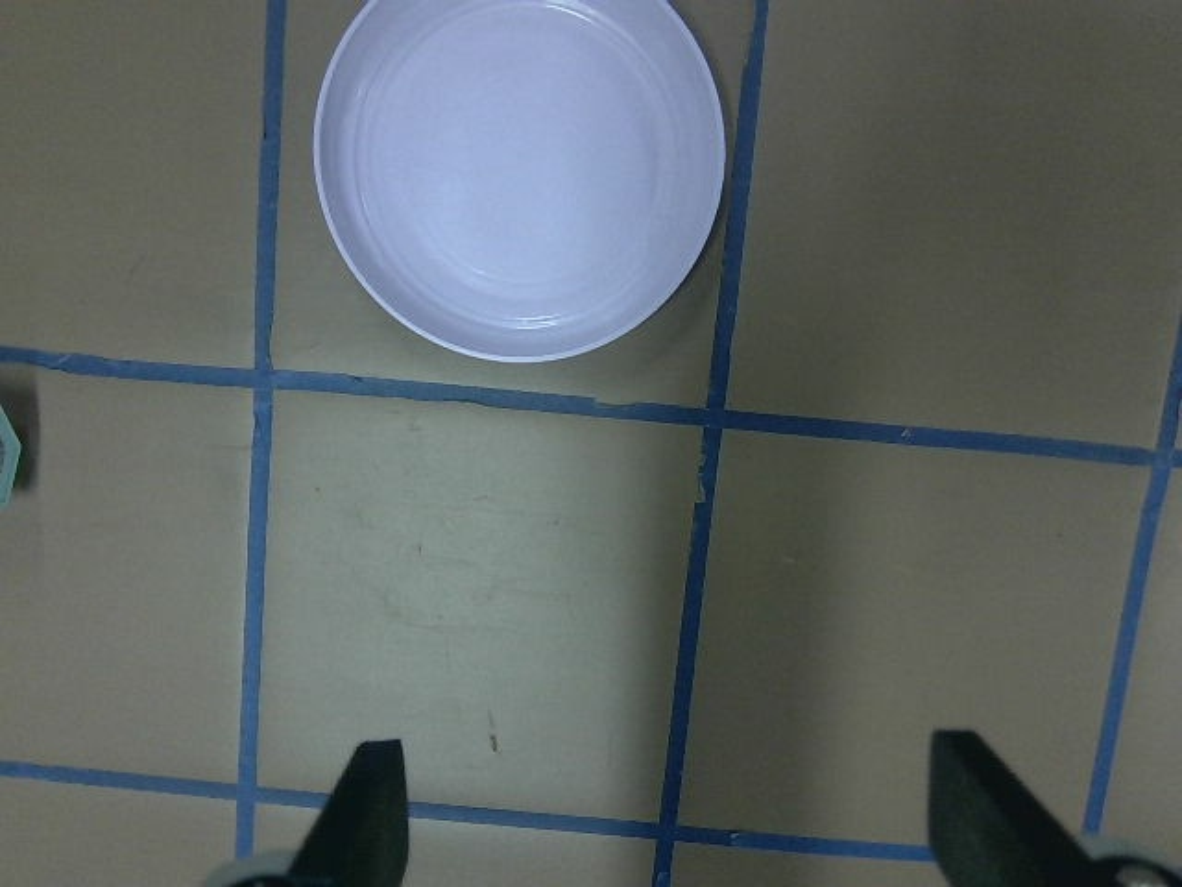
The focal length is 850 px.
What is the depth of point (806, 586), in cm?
47.4
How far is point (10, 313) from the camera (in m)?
0.457
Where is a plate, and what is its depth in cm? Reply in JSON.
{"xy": [523, 152], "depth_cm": 44.0}
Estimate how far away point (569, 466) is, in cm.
46.5
